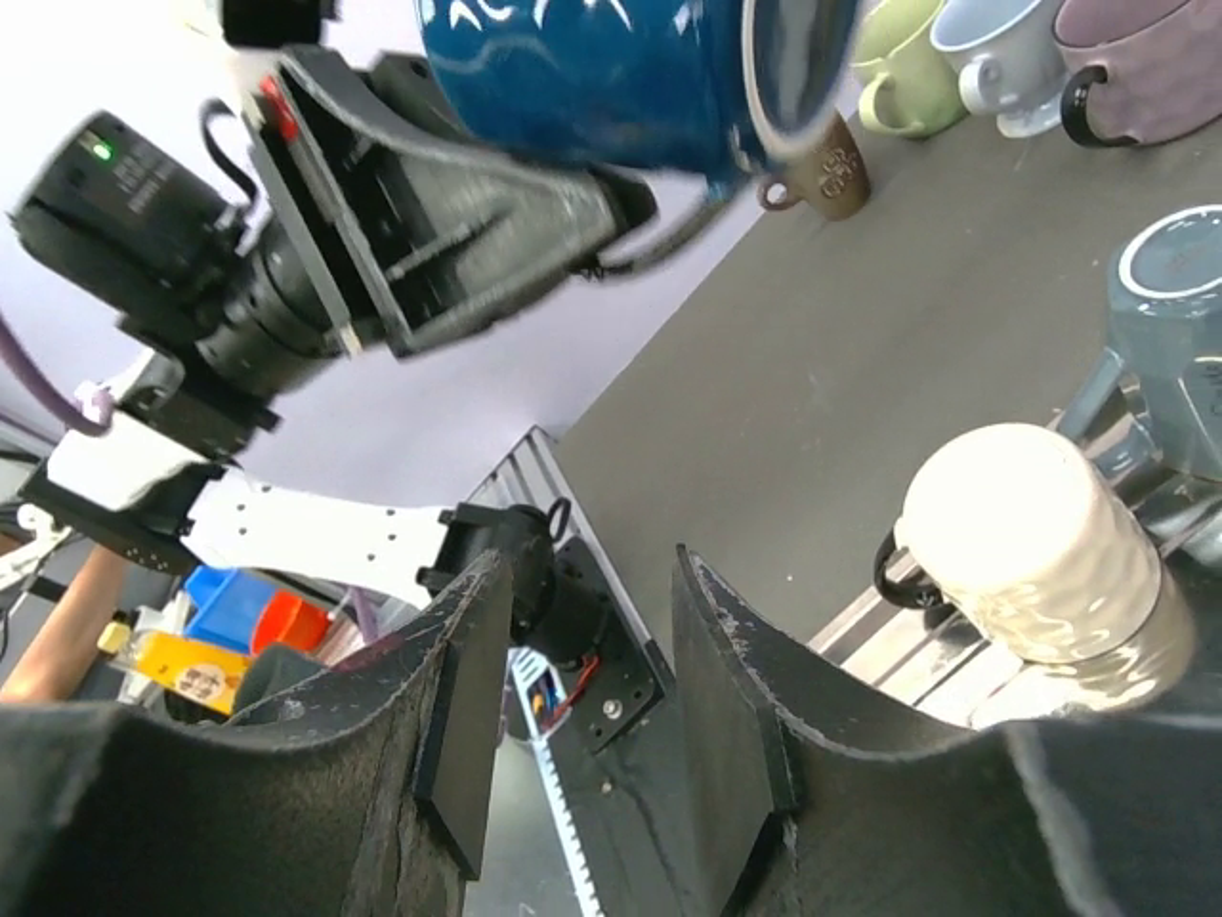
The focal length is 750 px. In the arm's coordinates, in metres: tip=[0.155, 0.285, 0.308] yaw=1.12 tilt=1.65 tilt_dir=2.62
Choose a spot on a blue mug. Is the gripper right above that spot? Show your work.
Blue mug: pixel (715, 90)
Going straight down, the gripper lands at: (1067, 900)
Error right in the image ≈ 0.061 m (measured in the arm's xy plane; from this camera angle, the point appears left of the landing spot)
Error up in the image ≈ 0.086 m
Image right, in the arm's axes = (cos(yaw), sin(yaw)) = (cos(1.12), sin(1.12)) = (0.436, 0.900)
Image up, in the arm's axes = (-sin(yaw), cos(yaw)) = (-0.900, 0.436)
Move = error right * image right + error up * image up = 0.061 * (0.436, 0.900) + 0.086 * (-0.900, 0.436) = (-0.051, 0.092) m
New position = tip + move = (0.155, 0.285) + (-0.051, 0.092) = (0.104, 0.377) m
Length of the move = sqrt((-0.051)^2 + 0.092^2) = 0.105 m
Lined up (within 0.02 m)? 0.105 >= 0.02, so no
